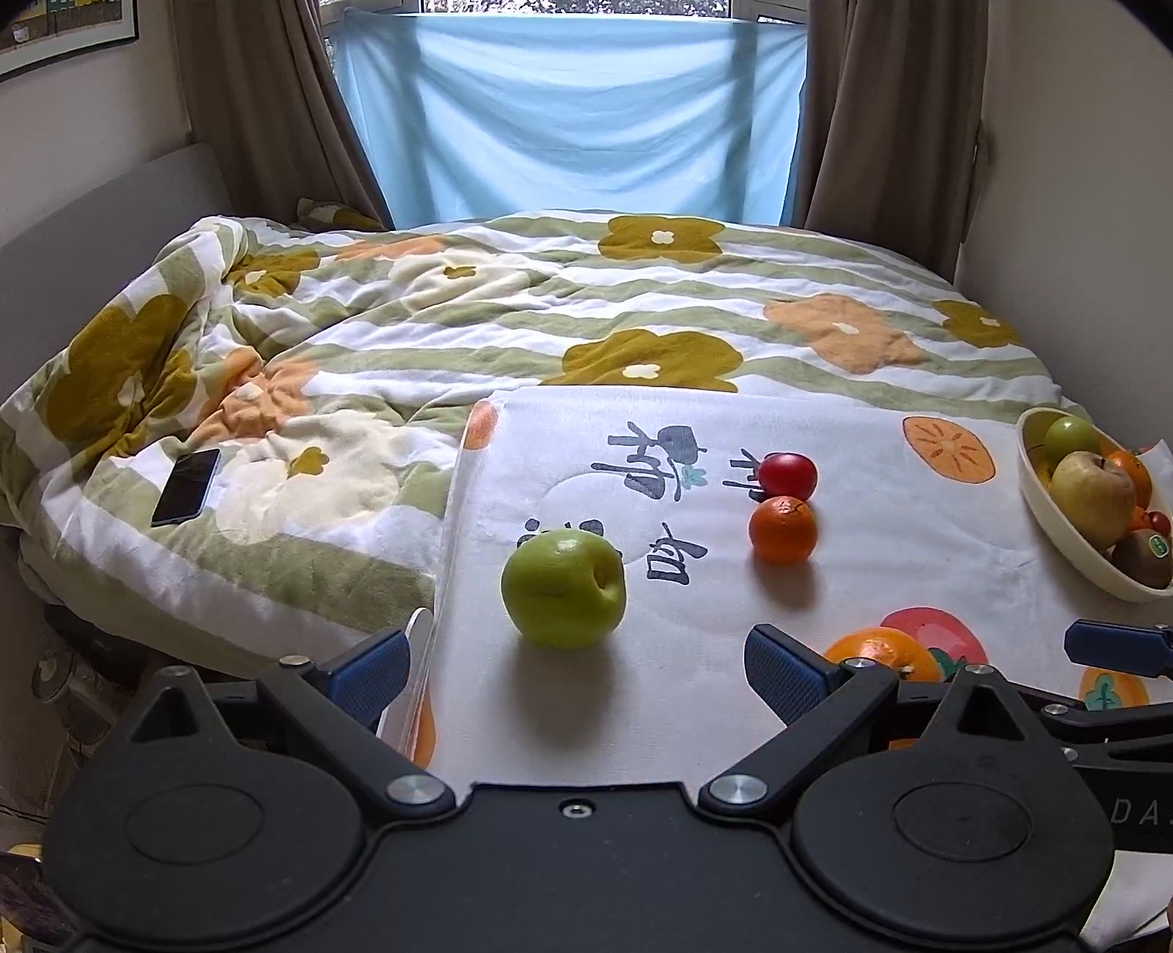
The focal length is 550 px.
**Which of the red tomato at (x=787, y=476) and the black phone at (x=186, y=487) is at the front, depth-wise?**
The red tomato.

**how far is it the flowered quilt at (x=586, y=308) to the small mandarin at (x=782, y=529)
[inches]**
27.9 inches.

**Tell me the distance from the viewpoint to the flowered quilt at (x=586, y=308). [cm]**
87.1 centimetres.

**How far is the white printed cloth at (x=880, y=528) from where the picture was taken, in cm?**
28.9 centimetres.

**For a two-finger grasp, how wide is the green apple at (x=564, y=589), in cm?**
5.2 centimetres.

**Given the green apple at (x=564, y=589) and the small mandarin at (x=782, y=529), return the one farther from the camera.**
The small mandarin.

